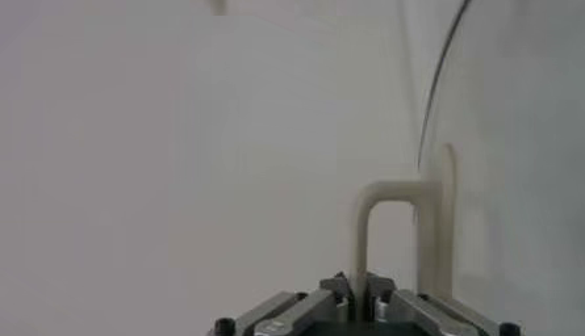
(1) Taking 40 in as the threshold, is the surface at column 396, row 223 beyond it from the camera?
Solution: No
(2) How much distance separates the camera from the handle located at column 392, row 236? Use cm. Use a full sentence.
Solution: The handle located at column 392, row 236 sits 56.2 cm from the camera.
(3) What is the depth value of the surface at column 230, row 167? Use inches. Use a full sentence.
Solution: Along the camera's viewing axis, the surface at column 230, row 167 is 22.8 in out.
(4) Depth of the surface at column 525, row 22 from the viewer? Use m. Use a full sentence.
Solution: Along the camera's viewing axis, the surface at column 525, row 22 is 0.259 m out.
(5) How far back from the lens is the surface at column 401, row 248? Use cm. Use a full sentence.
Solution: From the viewpoint of this photo, the surface at column 401, row 248 is 56.2 cm away.
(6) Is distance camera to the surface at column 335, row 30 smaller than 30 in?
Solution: Yes
